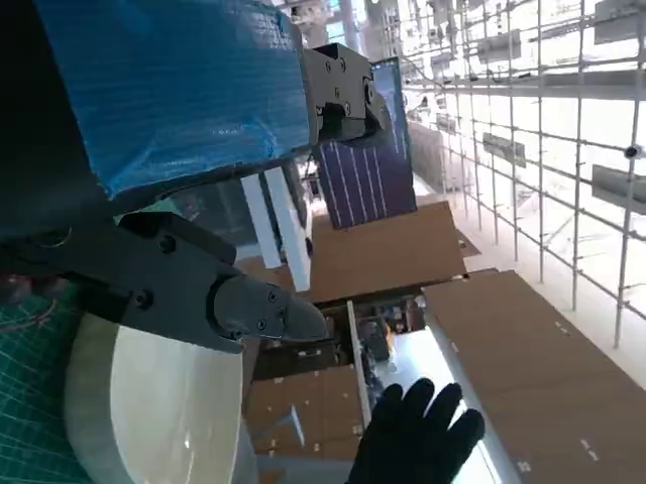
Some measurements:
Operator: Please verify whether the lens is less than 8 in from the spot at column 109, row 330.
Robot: nope
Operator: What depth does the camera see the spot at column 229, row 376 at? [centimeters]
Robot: About 45.8 cm.
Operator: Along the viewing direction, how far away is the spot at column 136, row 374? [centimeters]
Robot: About 34.5 cm.
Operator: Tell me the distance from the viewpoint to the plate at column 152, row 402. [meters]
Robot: The camera is 0.360 m from the plate at column 152, row 402.
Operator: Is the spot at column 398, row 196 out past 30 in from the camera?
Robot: yep
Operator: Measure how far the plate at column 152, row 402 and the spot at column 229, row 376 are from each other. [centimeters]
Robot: Best guess: 10.9 cm.
